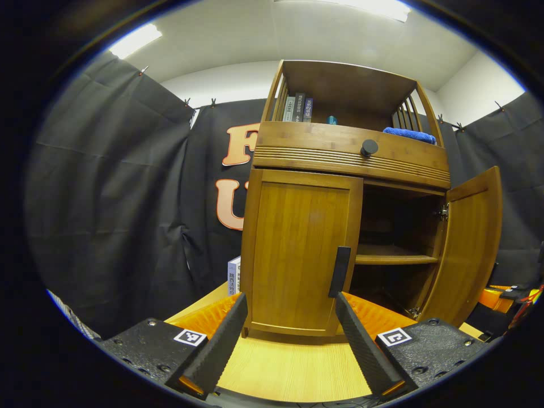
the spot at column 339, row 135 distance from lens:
39.3 cm
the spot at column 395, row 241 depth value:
60.2 cm
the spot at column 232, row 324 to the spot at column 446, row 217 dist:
52.2 cm
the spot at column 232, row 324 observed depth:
9.8 cm
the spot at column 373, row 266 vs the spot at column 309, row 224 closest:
the spot at column 309, row 224
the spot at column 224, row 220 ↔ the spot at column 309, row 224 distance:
71.9 cm
